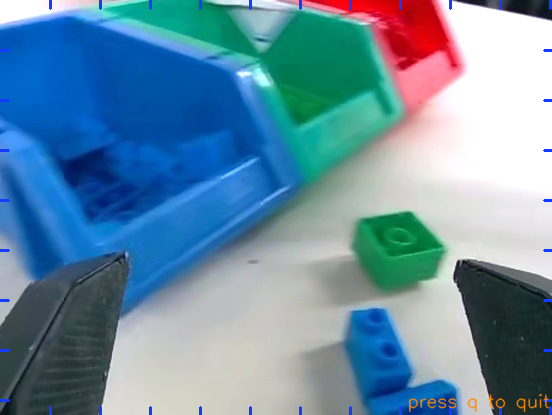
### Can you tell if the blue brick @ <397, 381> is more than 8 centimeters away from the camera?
Yes

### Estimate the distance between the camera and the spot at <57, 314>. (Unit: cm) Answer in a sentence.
From where the picture was taken, the spot at <57, 314> is about 6.7 centimeters away.

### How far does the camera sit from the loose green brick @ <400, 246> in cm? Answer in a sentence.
The depth of the loose green brick @ <400, 246> is 22.7 centimeters.

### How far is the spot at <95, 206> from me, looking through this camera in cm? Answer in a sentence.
The camera sees the spot at <95, 206> at a depth of 25.2 centimeters.

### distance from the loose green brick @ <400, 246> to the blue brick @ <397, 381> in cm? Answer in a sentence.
The distance of the loose green brick @ <400, 246> from the blue brick @ <397, 381> is about 7.4 centimeters.

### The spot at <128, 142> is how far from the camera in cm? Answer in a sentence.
The spot at <128, 142> is at a depth of 30.0 centimeters.

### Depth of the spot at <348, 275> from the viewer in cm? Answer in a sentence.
In this image, the depth of the spot at <348, 275> is roughly 23.4 centimeters.

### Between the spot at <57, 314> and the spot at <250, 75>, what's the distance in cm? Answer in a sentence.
The segment joining the spot at <57, 314> and the spot at <250, 75> has a length of 18.7 centimeters.

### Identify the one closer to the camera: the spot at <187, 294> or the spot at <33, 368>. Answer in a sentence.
Between the spot at <187, 294> and the spot at <33, 368>, the lens is nearest to the spot at <33, 368>.

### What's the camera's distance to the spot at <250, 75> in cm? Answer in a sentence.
The camera's distance to the spot at <250, 75> comes out to 23.6 centimeters.

